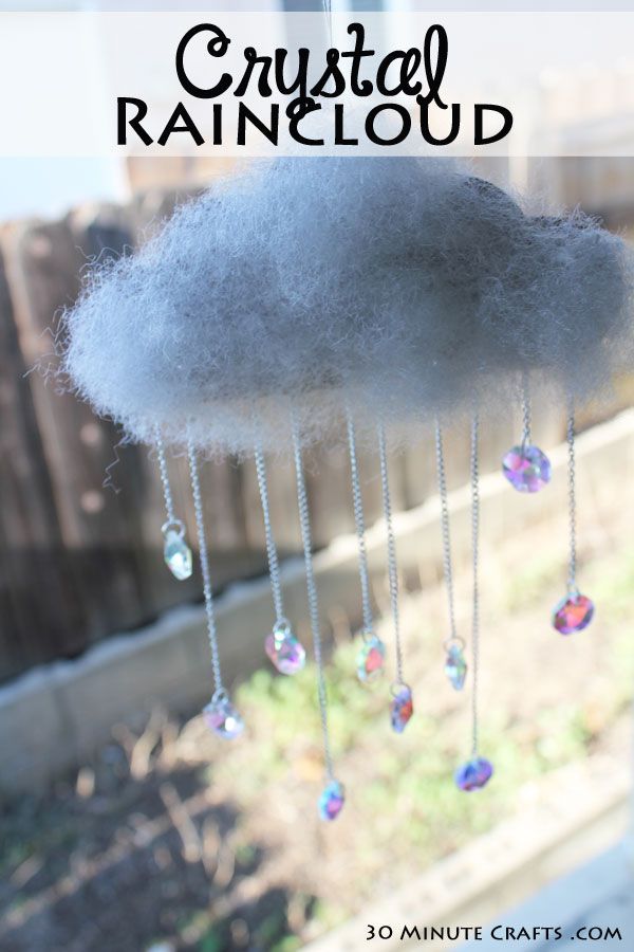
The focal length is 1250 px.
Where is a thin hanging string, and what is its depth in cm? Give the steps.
Pixel: (311, 598)
Endpoints: (295, 420), (330, 779)
Size in the image = sqrt((330 - 295)^2 + (779 - 420)^2) = 361 px
Real size ≈ 11.0 cm
Depth = focal length * real size / size in the image = 1250 * 11.0 / 361 = 38.1 cm
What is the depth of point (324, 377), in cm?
32.9
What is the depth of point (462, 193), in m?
0.320
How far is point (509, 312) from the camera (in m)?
0.318
